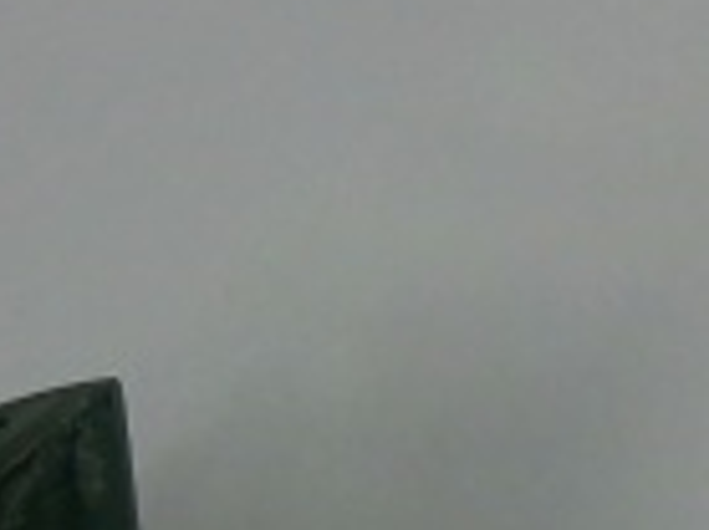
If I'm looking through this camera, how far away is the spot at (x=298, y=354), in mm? About 147 millimetres
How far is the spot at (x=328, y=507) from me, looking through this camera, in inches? About 5.3 inches
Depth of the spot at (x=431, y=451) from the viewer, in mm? About 136 millimetres
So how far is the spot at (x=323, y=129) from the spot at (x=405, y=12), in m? About 0.027 metres
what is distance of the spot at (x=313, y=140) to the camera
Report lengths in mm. About 169 millimetres
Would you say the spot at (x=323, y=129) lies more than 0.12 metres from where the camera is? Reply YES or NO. YES
